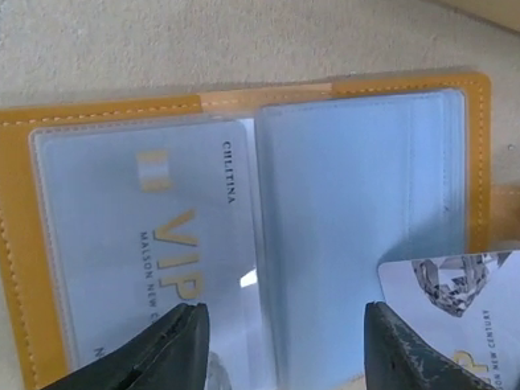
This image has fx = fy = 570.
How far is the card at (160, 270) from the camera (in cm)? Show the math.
Physical size: about 5.5 cm
Endpoints: (55, 278), (255, 263)
Size in the image = sqrt((255 - 55)^2 + (278 - 263)^2) = 201 px
Depth = focal length * physical size / size in the image = 570 * 5.5 / 201 = 15.6 cm
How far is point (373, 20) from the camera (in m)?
0.18
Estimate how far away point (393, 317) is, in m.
0.13
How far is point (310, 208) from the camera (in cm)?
17.5
